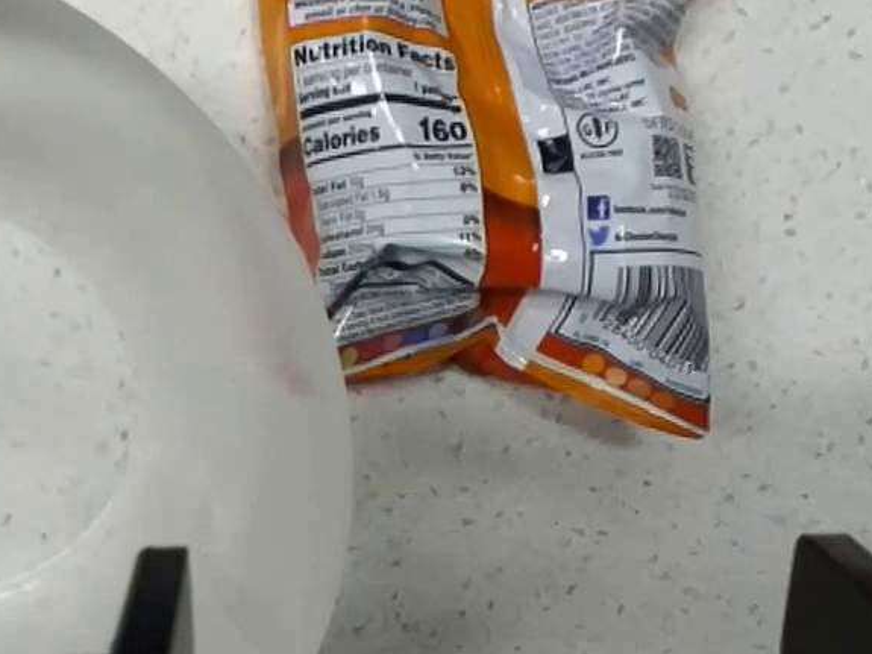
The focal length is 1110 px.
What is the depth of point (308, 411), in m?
0.237
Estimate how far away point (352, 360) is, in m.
0.269
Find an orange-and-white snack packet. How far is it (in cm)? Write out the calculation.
Pixel: (476, 90)
Edge pixels: (285, 192), (695, 195)
Apparent size = √((695 − 285)² + (195 − 192)²) = 410 px
Actual size ≈ 9.7 cm
Depth = focal length × actual size / apparent size = 1110 × 9.7 / 410 = 26.3 cm
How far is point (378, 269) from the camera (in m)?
0.267
